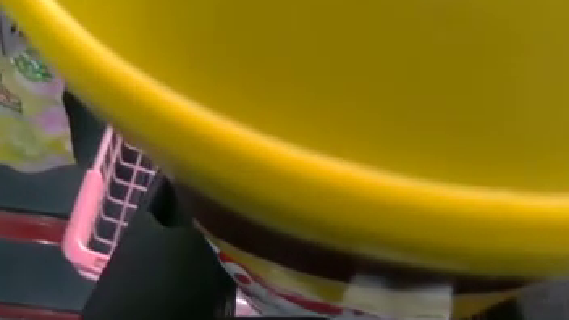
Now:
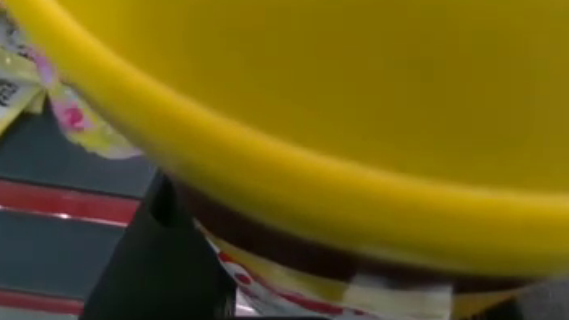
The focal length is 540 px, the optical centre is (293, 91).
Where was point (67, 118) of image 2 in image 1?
out of view
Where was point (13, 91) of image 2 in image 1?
out of view
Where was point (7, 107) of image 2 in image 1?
out of view
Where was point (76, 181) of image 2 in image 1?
out of view
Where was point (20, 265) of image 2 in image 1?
out of view
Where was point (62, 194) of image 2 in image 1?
out of view
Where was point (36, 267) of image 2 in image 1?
out of view
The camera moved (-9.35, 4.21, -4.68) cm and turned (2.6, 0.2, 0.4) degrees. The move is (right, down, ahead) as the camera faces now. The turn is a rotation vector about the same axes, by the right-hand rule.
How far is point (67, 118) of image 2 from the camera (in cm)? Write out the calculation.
Match in image 1: out of view, so can't triangulate
Estimated depth ≈ 64.4 cm
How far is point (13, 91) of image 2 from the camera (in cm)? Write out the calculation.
Match in image 1: out of view, so can't triangulate
Estimated depth ≈ 68.5 cm
